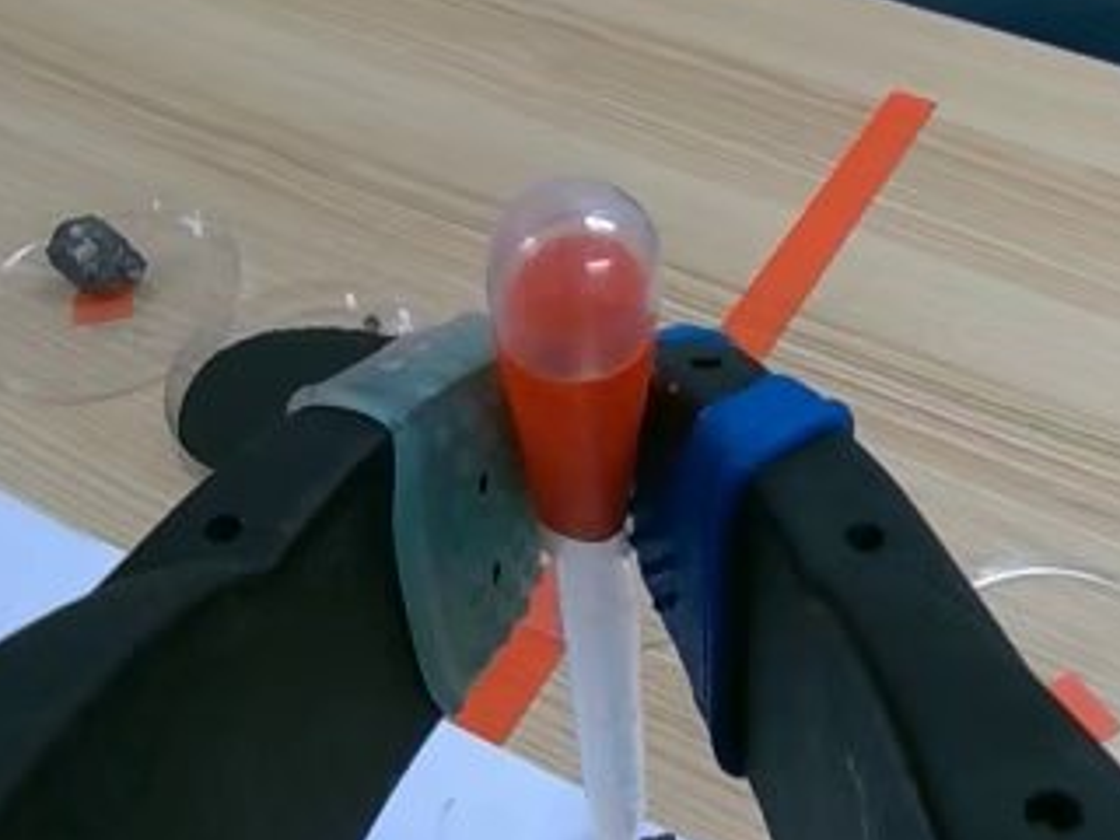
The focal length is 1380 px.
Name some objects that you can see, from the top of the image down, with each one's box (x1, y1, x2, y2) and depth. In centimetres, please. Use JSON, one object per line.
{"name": "orange tape strip", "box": [458, 91, 934, 746], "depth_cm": 48.1}
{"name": "black rock", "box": [46, 214, 147, 294], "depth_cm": 46.8}
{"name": "clear petri dish", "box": [164, 284, 434, 472], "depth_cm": 46.6}

